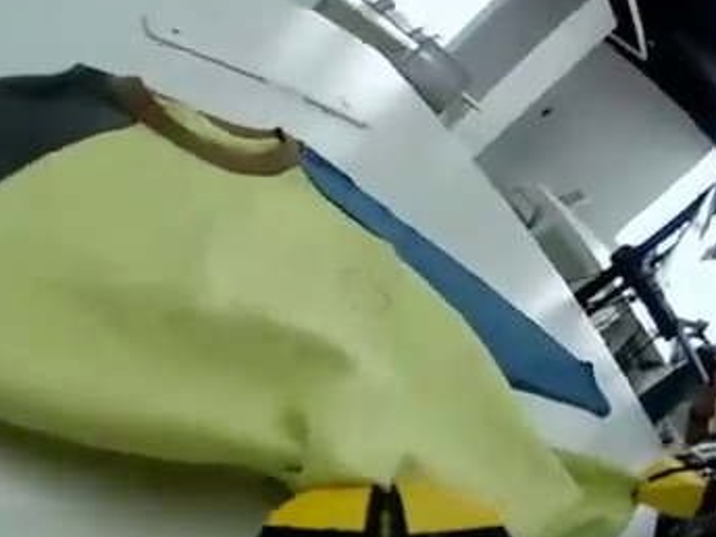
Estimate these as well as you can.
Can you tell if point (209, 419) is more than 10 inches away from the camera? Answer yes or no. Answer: no
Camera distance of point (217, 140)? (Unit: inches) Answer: 10.0 inches
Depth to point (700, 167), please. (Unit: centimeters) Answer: 374.8 centimeters
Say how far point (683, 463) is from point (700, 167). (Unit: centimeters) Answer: 520.8 centimeters
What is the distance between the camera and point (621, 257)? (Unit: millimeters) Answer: 894 millimeters
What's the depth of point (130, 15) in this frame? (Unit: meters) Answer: 0.306 meters
